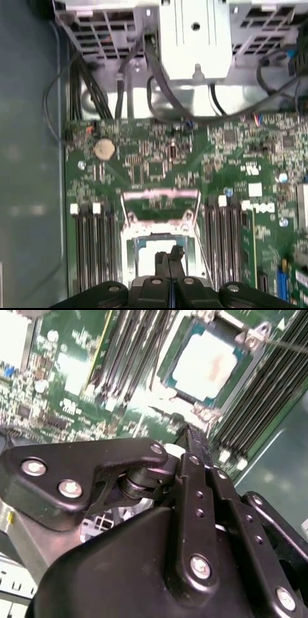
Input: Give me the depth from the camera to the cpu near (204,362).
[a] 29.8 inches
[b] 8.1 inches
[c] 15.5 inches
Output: [b] 8.1 inches
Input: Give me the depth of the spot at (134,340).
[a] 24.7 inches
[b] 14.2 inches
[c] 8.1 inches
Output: [c] 8.1 inches
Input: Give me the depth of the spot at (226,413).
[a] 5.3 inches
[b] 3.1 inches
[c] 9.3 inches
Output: [c] 9.3 inches
